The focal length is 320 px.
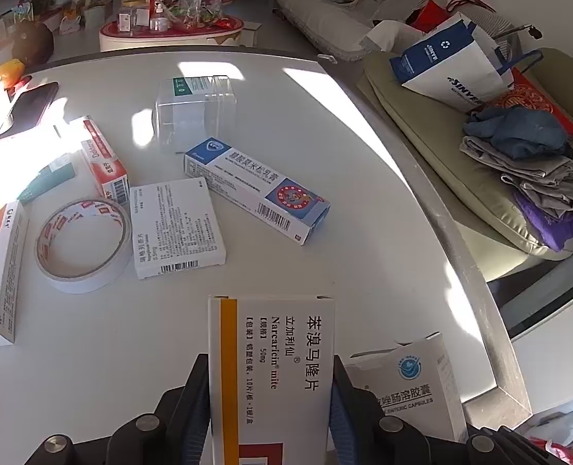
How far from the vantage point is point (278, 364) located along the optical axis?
0.298ft

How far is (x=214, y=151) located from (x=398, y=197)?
214 mm

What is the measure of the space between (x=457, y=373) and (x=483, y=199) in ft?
1.92

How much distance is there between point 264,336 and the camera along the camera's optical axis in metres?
0.09

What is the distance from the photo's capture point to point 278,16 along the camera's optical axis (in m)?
3.04

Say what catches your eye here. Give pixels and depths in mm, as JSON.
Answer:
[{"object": "long blue-and-white box", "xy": [259, 196], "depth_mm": 269}, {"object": "barcode", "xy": [180, 267], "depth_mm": 228}, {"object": "red-and-white box", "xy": [104, 160], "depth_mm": 249}, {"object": "tabletop", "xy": [375, 172], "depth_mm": 381}, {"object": "teal box", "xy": [48, 180], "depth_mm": 248}, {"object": "white box", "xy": [414, 392], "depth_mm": 100}]

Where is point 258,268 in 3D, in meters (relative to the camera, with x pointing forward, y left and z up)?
(0.253, 0.022, -0.029)

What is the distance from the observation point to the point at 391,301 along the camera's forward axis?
262 mm

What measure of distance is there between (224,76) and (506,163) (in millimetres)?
649

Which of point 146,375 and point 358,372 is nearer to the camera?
point 358,372

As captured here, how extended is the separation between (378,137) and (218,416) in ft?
1.45

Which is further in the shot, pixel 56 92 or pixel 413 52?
pixel 413 52

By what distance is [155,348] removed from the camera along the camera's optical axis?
7.56 inches

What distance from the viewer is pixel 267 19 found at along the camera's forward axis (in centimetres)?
288.5

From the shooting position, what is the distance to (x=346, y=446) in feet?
0.24

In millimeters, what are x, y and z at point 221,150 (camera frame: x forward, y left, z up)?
(298, 62, 81)

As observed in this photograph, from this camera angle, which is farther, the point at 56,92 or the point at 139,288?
the point at 56,92

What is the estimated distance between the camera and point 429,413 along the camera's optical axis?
0.09 m
